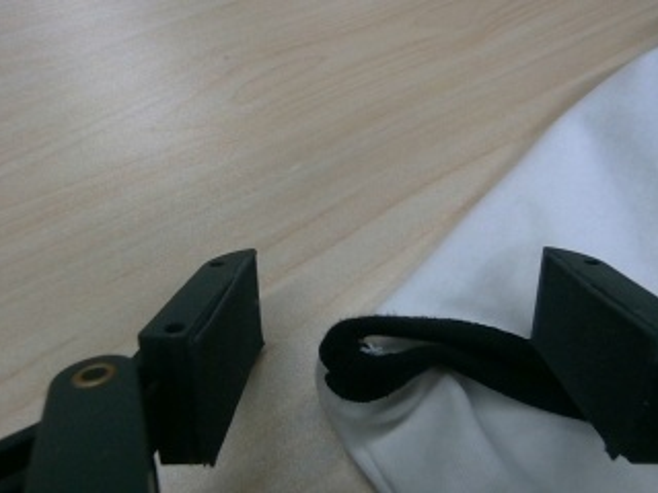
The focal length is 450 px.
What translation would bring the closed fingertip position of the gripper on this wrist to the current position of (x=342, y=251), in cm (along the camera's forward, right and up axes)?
(0.8, -1.4, 0.6)

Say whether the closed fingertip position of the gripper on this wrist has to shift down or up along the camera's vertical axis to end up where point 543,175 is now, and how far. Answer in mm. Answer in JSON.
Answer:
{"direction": "up", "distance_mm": 28}

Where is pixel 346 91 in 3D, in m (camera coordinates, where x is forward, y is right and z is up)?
(0.150, 0.006, 0.052)

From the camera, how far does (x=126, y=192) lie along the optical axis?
134 millimetres

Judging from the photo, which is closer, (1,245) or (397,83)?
(1,245)

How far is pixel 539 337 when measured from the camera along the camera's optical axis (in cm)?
8.5

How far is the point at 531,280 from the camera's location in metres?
0.096

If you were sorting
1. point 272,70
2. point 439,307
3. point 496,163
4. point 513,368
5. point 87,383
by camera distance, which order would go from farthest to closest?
point 272,70, point 496,163, point 439,307, point 513,368, point 87,383

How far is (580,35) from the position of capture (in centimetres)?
16.1

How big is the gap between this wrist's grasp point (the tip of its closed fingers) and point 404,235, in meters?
0.014

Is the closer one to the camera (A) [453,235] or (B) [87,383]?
(B) [87,383]

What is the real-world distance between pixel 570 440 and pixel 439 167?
0.081 meters

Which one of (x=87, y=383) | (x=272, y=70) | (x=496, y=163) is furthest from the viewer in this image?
(x=272, y=70)

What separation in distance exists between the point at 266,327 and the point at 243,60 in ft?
0.327

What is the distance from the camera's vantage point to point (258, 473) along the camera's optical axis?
0.313 ft

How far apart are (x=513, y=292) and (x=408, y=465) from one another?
0.143 ft

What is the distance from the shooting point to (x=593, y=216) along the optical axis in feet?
0.390

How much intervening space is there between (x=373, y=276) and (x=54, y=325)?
80 millimetres

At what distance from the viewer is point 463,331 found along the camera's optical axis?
0.087 meters

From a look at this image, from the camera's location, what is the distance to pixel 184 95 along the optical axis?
15.2 cm

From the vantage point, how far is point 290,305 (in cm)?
11.4

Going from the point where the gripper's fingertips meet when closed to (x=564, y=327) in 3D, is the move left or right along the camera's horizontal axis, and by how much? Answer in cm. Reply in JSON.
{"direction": "right", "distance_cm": 2.5}

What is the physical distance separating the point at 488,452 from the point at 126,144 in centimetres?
13.1

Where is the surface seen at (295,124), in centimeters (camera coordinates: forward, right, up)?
(14.4, -1.1, 3.9)

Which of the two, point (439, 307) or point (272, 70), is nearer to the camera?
point (439, 307)

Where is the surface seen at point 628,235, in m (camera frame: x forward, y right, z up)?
(0.115, 0.082, 0.003)
